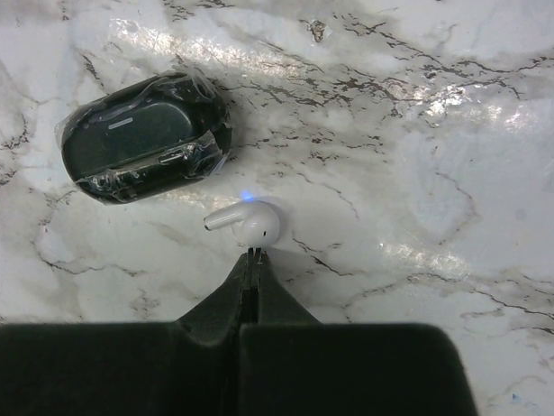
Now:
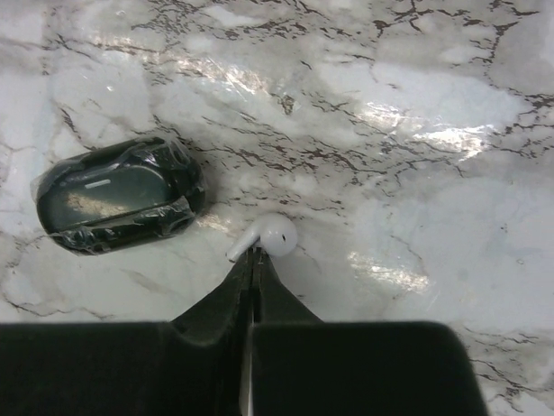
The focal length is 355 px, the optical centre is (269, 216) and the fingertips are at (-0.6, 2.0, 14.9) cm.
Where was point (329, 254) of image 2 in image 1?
[367, 197]
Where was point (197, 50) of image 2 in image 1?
out of view
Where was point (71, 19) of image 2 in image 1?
out of view
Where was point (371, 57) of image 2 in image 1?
out of view
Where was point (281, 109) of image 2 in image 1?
[311, 36]
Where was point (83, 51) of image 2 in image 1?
out of view
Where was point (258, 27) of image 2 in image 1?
out of view
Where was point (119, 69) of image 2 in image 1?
[138, 7]
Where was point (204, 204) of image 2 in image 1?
[231, 144]
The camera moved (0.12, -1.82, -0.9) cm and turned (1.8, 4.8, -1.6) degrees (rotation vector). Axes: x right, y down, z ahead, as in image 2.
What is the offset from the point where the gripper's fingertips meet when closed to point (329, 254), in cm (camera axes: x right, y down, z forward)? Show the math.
Same point in image 1: (367, 197)
Lens distortion: small
Corrected for the turn = (367, 197) rotated by (-1.8, -4.8, 1.6) degrees = (336, 211)
Parallax in y = 211 - 254 = -43 px
Pixels from centre = 211 - 216 = -5 px
Depth = (focal length * move down - pixels from centre * move ahead) / parallax = (355 * (-1.82) - (-5) * (-0.9)) / (-43) = (-646.1 - 4.5) / (-43) = -650.6 / (-43) = 15.1 cm
Right of the camera = (x - centre x) * depth / focal length = (329 - 269) * 15.1 / 355 = 2.6 cm
Down from the camera = (y - centre y) * depth / focal length = (254 - 216) * 15.1 / 355 = 1.6 cm
Offset = (right, down, depth) - fingertips = (2.6, 1.6, 15.1) - (-0.6, 2.0, 14.9) = (3.2, -0.4, 0.2) cm
Between the fingers? maybe
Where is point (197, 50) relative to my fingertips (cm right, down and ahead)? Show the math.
Same point in image 1: out of view, so can't triangulate
Estimated depth: about 13.5 cm
Right of the camera = (x - centre x) * depth / focal length = (197 - 269) * 13.5 / 355 = -2.7 cm
Down from the camera = (y - centre y) * depth / focal length = (50 - 216) * 13.5 / 355 = -6.3 cm
Offset = (right, down, depth) - fingertips = (-2.7, -6.3, 13.5) - (-0.6, 2.0, 14.9) = (-2.1, -8.3, -1.4) cm
Between the fingers? no
